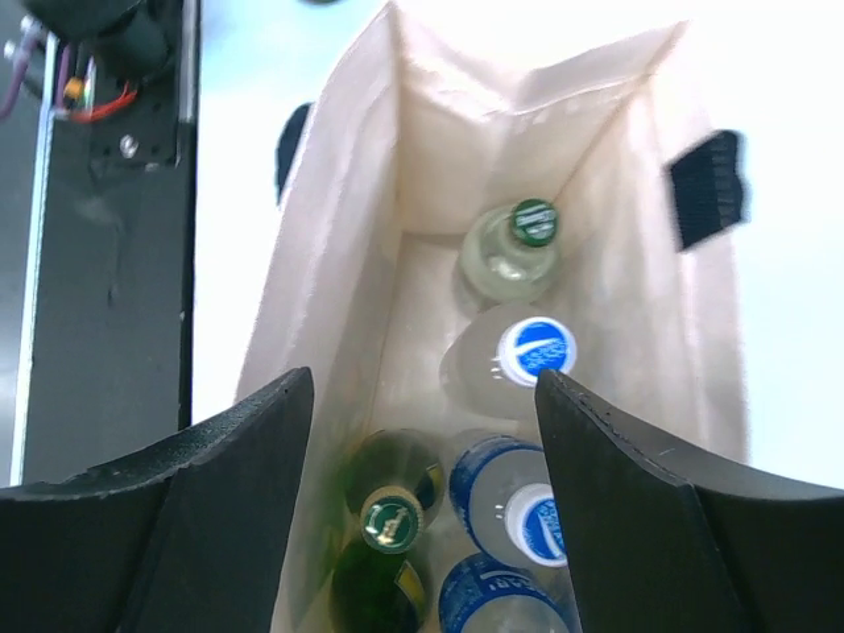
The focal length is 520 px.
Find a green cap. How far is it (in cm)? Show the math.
Pixel: (534, 218)
Edge pixels: (534, 199), (534, 247)
Apparent size = 247 − 199 = 48 px
True size ≈ 2.6 cm
Distance from the camera = focal length × true size ÷ apparent size = 520 × 2.6 ÷ 48 = 28.2 cm
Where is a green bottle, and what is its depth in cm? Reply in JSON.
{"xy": [402, 497], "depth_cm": 23.4}
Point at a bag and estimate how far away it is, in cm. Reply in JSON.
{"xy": [443, 121], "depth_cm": 25.2}
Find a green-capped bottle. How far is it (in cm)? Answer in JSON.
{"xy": [508, 253], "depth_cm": 29.4}
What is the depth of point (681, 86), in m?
0.207
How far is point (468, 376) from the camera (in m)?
0.272
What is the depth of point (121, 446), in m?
0.404
